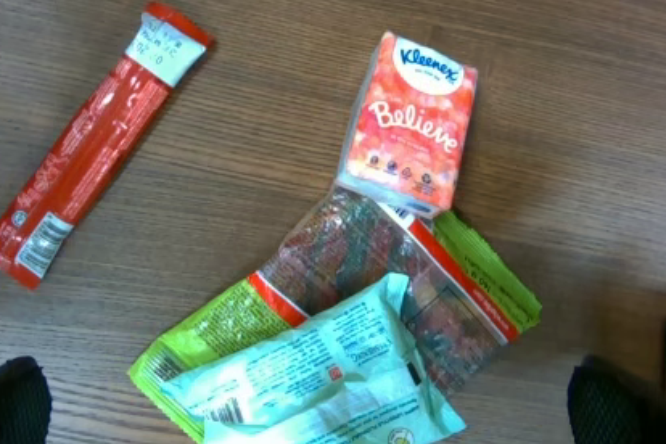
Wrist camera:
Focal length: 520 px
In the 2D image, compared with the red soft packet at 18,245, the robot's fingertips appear lower.
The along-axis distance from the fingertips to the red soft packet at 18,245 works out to 14.6 centimetres.
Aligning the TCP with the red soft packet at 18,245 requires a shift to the left.
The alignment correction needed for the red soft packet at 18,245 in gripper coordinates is 14.2 centimetres left and 5.8 centimetres down.
